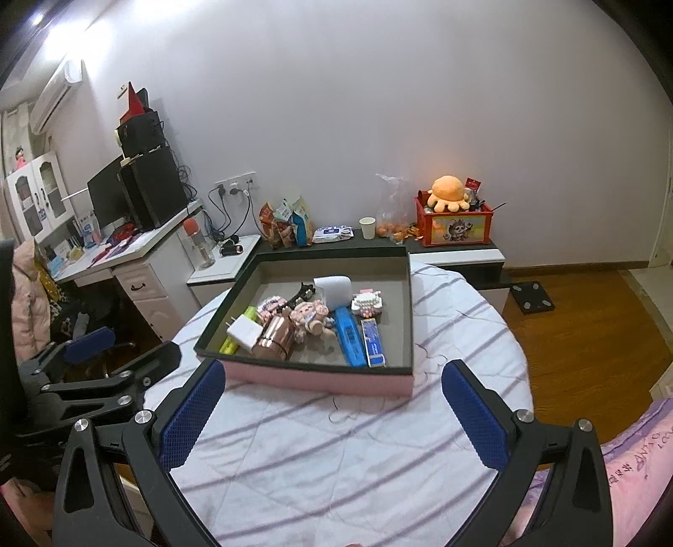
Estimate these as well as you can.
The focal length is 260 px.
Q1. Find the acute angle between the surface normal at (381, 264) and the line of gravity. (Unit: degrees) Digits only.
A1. 80

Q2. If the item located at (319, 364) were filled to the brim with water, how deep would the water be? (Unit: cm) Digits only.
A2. 5

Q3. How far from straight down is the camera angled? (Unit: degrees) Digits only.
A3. 56

